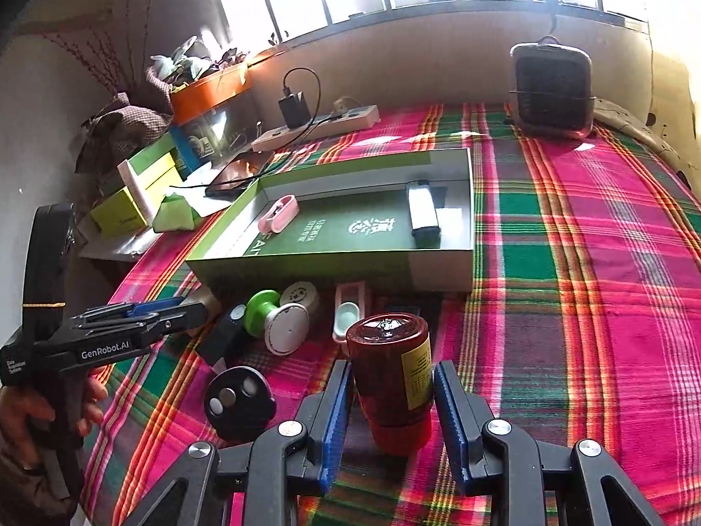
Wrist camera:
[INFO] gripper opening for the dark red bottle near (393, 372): 2.8 centimetres.
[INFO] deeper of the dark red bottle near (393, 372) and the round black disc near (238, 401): The round black disc.
